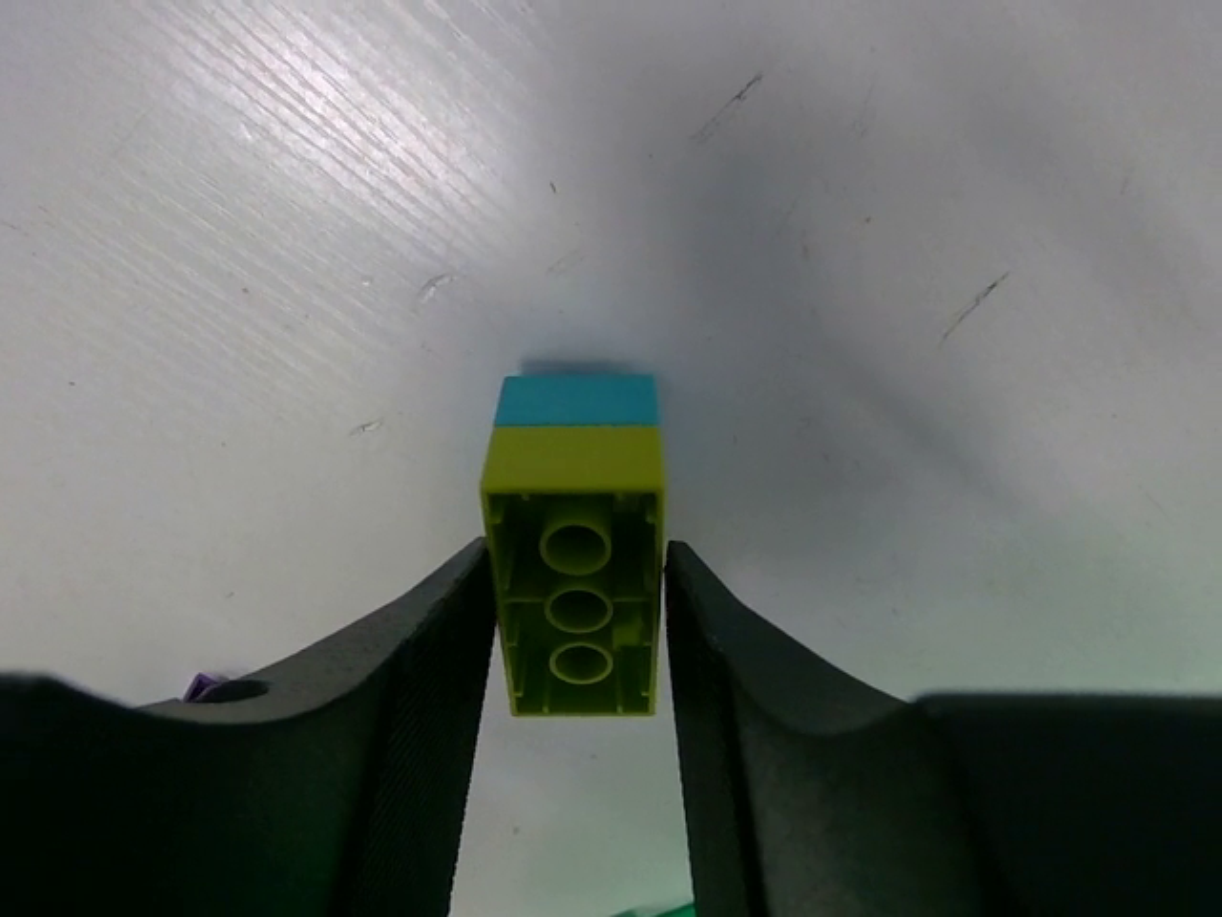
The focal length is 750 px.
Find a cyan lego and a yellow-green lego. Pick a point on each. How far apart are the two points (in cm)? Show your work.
Cyan lego: at (577, 400), depth ~ 14.9 cm
Yellow-green lego: at (575, 598), depth ~ 14.7 cm
Difference in the image plane ~ 3.9 cm
Depth difference = 14.9 - 14.7 = 0.2 cm
Total distance = sqrt(difference in the image plane**2 + depth difference**2) = sqrt(3.9**2 + 0.2**2) = 3.9 cm
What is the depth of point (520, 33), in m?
0.13
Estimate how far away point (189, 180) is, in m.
0.14
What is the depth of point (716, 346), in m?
0.16
